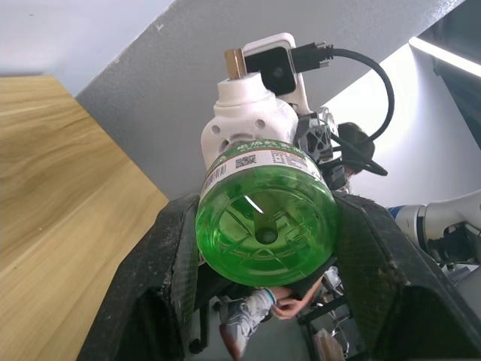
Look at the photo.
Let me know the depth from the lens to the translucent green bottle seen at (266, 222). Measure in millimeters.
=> Looking through the camera, the translucent green bottle seen at (266, 222) is about 91 millimeters away.
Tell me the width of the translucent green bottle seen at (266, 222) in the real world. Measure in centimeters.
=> Measured across, the translucent green bottle seen at (266, 222) comes to 4.1 centimeters.
